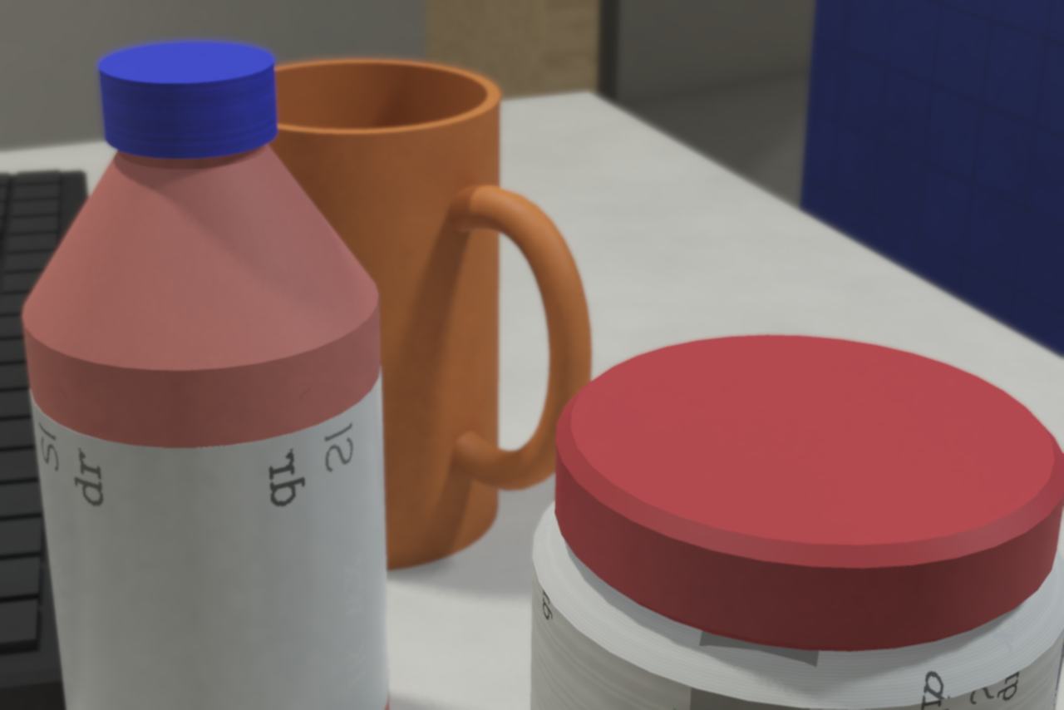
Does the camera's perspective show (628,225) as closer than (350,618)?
No

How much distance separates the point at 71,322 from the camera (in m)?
0.294

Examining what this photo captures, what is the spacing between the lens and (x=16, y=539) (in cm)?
40.3

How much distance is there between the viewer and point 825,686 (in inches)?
8.27

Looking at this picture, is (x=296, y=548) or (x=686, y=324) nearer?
(x=296, y=548)

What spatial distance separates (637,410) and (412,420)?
177mm

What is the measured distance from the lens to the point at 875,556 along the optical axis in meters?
0.205

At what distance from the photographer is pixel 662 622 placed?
0.218m

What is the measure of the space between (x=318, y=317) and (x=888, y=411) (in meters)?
0.106

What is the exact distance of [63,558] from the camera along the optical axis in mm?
315

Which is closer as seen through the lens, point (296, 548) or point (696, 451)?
point (696, 451)

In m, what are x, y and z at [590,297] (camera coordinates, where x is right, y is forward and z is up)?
(0.020, 0.596, 0.020)

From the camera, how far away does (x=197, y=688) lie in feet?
1.024

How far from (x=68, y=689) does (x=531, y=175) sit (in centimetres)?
42.5

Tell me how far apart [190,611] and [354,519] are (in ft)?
0.111

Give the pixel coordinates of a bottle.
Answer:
(209, 411)

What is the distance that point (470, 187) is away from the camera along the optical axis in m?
0.396

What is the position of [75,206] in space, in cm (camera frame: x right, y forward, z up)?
(-16.8, 63.5, 5.5)
